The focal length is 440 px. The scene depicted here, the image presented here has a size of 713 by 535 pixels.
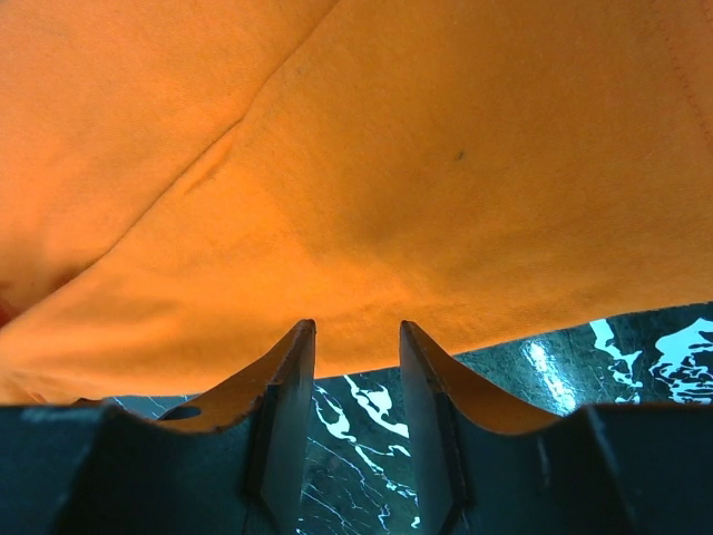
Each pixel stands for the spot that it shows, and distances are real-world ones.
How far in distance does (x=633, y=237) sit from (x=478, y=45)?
0.07 meters

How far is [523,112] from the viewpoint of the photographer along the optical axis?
11.6 cm

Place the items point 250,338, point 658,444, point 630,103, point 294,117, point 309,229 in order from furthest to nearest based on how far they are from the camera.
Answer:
point 250,338 → point 309,229 → point 294,117 → point 630,103 → point 658,444

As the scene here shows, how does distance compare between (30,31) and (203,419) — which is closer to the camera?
(203,419)

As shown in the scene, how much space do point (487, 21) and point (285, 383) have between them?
0.322ft

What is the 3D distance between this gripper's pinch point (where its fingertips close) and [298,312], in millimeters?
57

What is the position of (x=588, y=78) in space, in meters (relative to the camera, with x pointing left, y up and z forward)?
(-0.056, 0.047, 0.105)

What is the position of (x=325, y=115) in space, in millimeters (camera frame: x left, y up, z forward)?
(11, 49, 137)

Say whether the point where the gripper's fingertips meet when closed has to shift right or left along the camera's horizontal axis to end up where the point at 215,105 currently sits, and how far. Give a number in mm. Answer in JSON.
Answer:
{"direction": "left", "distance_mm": 48}

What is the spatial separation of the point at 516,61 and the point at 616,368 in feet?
0.38

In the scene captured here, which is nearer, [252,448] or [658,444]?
[658,444]

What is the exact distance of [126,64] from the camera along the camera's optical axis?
0.15 m

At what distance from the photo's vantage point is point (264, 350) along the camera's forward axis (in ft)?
0.74

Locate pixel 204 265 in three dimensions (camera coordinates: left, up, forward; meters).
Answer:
(0.072, 0.003, 0.200)

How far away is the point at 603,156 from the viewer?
115 mm

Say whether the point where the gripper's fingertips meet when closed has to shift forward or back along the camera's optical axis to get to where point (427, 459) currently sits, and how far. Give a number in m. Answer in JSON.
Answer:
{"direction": "back", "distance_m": 0.059}

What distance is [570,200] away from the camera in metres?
0.12

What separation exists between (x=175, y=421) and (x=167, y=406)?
30.4cm

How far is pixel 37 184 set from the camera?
0.21 meters

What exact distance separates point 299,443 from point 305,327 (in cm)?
3.6

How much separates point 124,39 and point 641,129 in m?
0.16

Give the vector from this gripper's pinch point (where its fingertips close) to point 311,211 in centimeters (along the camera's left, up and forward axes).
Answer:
(1.6, 4.2, 1.2)

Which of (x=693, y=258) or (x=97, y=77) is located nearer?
(x=693, y=258)

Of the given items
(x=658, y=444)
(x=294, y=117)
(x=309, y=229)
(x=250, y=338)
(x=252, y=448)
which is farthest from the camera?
(x=250, y=338)

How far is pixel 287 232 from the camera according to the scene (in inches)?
6.70

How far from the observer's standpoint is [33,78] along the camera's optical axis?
172mm

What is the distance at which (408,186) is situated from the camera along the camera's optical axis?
0.463 feet
